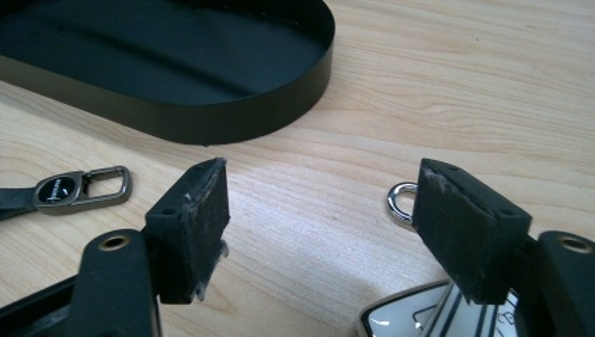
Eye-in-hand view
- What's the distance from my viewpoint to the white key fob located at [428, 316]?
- around 10.4 centimetres
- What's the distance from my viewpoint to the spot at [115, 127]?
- around 18.3 centimetres
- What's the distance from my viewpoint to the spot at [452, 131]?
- around 17.9 centimetres
